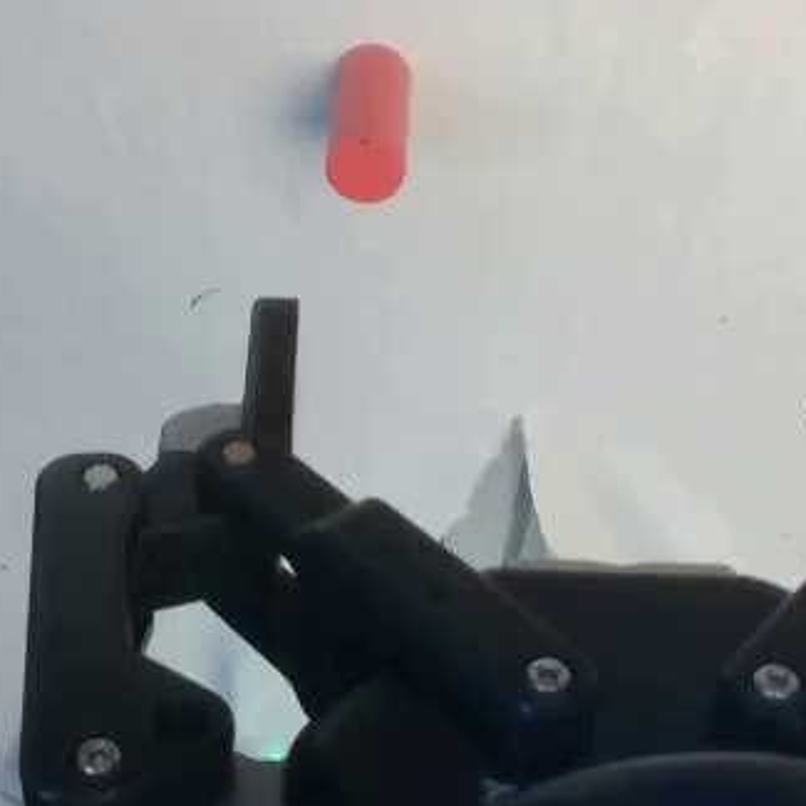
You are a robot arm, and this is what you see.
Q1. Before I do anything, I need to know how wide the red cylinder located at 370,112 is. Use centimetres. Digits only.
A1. 2.7

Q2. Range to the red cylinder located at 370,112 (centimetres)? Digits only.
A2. 53.4

